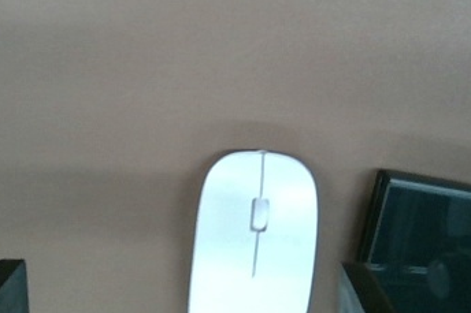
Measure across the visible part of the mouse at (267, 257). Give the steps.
True span ≈ 5.8 cm
Opposite edges: (193, 250), (314, 262)
Apparent span = √((314 − 193)² + (262 − 250)²) = 122 px
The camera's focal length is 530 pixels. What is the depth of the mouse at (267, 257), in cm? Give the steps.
Depth = focal length × true span / apparent span = 530 × 5.8 / 122 = 25.2 cm
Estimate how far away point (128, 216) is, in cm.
26.9
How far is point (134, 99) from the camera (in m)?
0.258
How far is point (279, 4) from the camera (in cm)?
25.0
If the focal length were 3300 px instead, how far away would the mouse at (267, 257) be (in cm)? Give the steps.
Depth = focal length × true span / apparent span = 3300 × 5.8 / 122 = 156.9 cm
